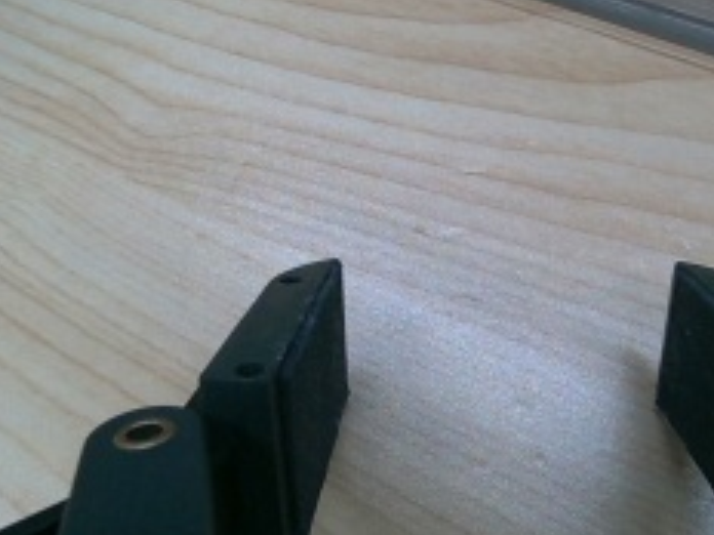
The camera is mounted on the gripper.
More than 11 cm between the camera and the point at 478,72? Yes
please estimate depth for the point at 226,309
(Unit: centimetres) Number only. 12.0
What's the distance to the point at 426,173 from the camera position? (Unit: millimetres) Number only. 132
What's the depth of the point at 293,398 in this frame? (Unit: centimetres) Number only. 7.0
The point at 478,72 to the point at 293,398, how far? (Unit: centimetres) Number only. 9.9
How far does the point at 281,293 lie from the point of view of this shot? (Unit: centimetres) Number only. 8.6
